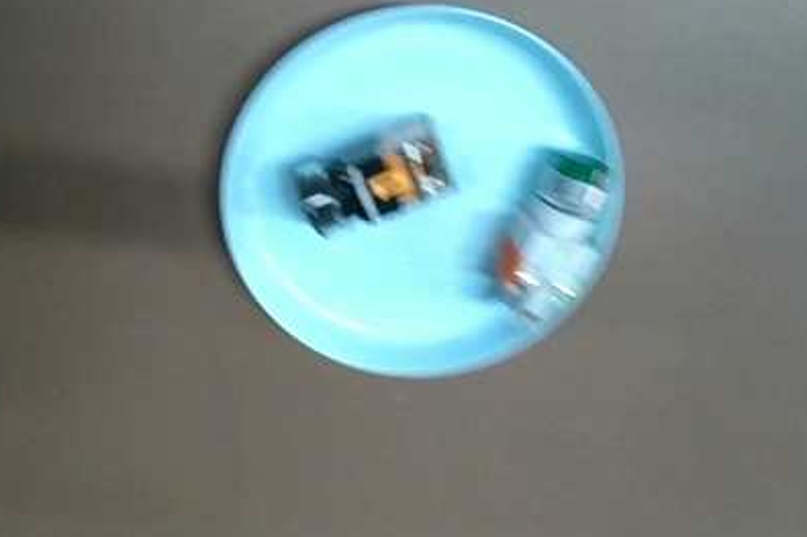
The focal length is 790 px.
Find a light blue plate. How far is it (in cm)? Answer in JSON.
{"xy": [391, 297], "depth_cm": 41.5}
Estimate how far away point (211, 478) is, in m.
0.48
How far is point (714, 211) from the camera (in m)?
0.39
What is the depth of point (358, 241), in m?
0.40
